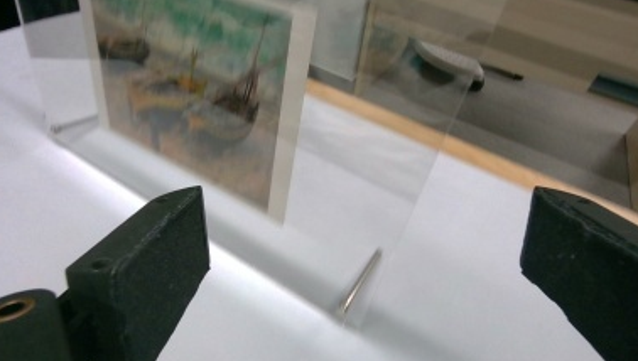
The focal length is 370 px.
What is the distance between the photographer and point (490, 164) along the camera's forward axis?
0.411 meters

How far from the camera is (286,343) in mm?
232

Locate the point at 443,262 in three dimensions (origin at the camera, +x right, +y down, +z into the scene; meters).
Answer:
(0.099, 0.065, 0.289)

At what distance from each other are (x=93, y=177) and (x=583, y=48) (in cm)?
130.5

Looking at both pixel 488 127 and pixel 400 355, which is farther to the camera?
pixel 488 127

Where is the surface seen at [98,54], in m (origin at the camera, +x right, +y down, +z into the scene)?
(-0.156, -0.089, 0.265)

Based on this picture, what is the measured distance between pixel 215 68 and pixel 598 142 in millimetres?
1813

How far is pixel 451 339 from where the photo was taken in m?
0.243

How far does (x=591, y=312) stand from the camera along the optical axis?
7.1 cm

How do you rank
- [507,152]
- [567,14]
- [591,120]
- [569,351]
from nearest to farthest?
[569,351] → [567,14] → [507,152] → [591,120]

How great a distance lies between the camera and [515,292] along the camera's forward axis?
275 millimetres

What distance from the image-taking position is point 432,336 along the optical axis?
24.4cm

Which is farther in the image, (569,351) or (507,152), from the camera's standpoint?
(507,152)

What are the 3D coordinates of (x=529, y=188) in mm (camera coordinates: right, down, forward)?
(230, 8, 390)

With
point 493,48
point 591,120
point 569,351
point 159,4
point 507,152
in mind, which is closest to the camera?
point 159,4

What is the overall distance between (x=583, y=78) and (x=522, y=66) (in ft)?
0.595

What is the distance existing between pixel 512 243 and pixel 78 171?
378 millimetres

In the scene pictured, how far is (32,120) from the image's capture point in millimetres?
364

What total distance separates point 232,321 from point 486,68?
2.023 metres

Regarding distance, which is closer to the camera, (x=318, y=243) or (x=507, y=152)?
(x=318, y=243)

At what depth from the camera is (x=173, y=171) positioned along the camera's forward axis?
0.334m

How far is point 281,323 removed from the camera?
241mm

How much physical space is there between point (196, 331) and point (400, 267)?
0.151 m
